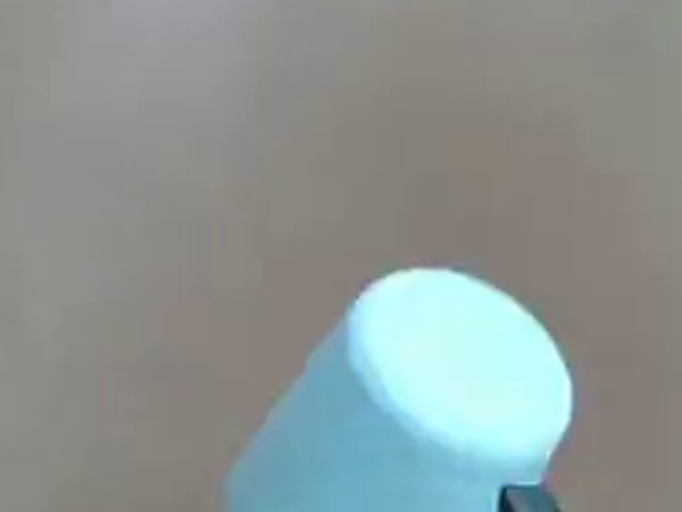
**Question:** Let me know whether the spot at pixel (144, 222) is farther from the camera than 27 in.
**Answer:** No.

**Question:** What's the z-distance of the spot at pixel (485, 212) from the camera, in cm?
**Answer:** Approx. 41.1 cm.

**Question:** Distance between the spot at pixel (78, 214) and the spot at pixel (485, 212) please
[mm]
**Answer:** Approx. 170 mm.

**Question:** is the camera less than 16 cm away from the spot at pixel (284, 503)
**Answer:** No.

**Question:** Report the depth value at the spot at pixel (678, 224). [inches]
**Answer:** Approx. 17.8 in.

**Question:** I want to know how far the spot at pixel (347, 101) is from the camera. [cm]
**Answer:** Approx. 44.0 cm.

